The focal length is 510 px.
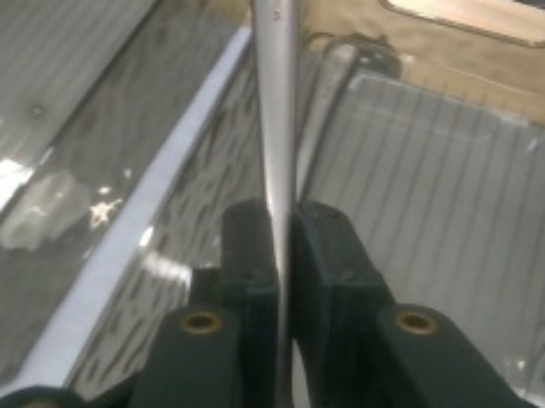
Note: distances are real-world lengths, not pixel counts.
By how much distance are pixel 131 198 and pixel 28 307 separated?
7.2cm

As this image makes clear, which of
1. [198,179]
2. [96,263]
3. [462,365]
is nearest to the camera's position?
[462,365]

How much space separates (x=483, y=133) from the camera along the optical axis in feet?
0.876

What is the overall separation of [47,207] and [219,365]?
15.4 centimetres

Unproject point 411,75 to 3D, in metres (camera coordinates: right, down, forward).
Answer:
(0.075, -0.070, 0.280)

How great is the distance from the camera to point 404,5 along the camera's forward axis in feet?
0.841

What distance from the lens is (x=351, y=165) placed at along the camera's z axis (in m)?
0.260

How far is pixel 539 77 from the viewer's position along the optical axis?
0.855 ft

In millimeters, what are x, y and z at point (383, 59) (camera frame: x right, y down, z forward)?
(61, -80, 283)

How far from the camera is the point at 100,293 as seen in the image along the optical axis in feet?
0.767

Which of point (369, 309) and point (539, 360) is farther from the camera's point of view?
point (539, 360)

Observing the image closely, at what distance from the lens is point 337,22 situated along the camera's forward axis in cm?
28.2

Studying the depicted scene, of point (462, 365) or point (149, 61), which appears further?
point (149, 61)

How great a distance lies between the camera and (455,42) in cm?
26.2

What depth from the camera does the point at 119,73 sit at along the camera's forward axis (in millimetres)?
199

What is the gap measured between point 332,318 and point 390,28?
232 mm

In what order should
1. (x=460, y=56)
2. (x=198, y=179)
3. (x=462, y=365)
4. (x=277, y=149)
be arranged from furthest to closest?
(x=460, y=56) > (x=198, y=179) > (x=277, y=149) > (x=462, y=365)

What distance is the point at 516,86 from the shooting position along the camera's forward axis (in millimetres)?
269

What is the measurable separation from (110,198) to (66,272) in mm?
39

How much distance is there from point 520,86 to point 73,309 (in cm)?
25.0

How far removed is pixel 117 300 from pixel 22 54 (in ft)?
0.659

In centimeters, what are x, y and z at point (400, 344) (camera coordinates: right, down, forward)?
(1.6, 1.8, 6.5)

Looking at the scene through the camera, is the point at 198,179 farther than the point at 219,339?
Yes
